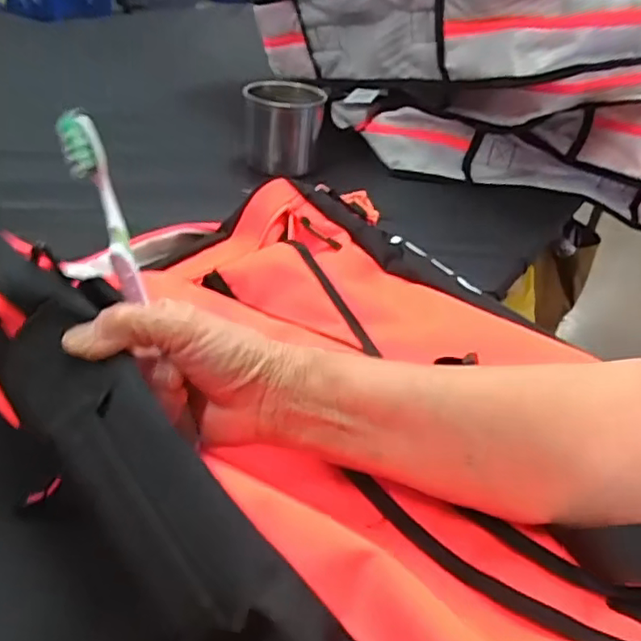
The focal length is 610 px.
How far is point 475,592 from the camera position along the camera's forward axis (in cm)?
31.4

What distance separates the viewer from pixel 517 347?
467 millimetres

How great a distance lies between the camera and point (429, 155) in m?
0.814

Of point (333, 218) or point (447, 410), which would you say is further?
point (333, 218)

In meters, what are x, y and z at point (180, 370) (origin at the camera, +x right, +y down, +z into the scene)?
(-0.071, 0.025, 0.312)

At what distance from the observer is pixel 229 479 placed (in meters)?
0.278

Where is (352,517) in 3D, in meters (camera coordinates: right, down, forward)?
(0.018, 0.113, 0.350)

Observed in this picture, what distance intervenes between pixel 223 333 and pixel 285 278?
0.150 meters

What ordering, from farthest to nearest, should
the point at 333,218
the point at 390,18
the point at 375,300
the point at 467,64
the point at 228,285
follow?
the point at 390,18 → the point at 467,64 → the point at 333,218 → the point at 375,300 → the point at 228,285

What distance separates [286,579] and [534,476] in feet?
0.432

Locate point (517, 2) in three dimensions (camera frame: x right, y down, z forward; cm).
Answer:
(20.2, -32.7, 62.9)

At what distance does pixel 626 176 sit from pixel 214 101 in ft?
2.125

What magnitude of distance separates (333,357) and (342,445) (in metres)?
0.048

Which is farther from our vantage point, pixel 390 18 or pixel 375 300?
pixel 390 18

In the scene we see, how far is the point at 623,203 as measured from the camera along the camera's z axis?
0.848 meters

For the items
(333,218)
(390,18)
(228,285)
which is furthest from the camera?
(390,18)

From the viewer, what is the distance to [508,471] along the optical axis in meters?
0.303

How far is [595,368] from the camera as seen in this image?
32.1cm

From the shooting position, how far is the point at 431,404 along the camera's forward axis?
31.7 cm

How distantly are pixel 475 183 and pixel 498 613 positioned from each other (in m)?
0.628

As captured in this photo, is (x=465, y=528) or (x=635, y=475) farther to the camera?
(x=465, y=528)

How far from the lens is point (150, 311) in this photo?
304mm

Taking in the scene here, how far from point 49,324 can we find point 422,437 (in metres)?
0.198
